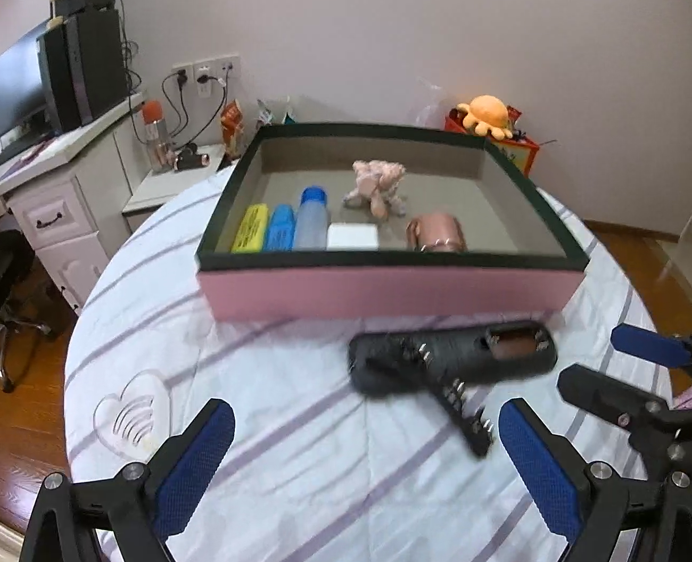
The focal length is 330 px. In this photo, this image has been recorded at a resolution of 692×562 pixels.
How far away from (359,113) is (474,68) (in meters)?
0.487

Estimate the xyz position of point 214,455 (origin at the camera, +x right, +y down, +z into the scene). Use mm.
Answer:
(-43, 55, 88)

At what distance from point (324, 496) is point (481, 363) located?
12.4cm

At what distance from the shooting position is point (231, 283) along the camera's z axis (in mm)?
200

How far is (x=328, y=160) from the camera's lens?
14.71 inches

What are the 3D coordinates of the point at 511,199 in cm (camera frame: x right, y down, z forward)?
(17.4, -9.0, 31.1)

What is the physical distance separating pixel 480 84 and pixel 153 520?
141.6cm

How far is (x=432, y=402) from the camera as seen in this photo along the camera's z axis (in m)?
0.183

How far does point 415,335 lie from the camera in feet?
0.681

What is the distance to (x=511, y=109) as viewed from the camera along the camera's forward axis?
1.099 metres

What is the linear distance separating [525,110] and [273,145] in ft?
4.220

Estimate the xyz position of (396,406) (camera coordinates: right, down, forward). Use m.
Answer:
(0.029, 0.074, 0.181)

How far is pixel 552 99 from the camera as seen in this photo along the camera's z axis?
1078 mm

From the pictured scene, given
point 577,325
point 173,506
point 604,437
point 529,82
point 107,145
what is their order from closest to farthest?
point 173,506 < point 604,437 < point 577,325 < point 107,145 < point 529,82

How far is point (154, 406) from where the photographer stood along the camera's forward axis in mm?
168

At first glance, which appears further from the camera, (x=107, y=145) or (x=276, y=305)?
(x=107, y=145)

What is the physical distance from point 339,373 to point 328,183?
227 mm

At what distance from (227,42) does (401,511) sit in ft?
4.153

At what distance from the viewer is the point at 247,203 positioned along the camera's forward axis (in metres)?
0.303

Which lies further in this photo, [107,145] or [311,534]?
[107,145]

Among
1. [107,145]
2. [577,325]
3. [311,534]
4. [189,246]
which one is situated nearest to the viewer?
[311,534]

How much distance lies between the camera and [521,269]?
7.96 inches

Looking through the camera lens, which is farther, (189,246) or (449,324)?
(189,246)
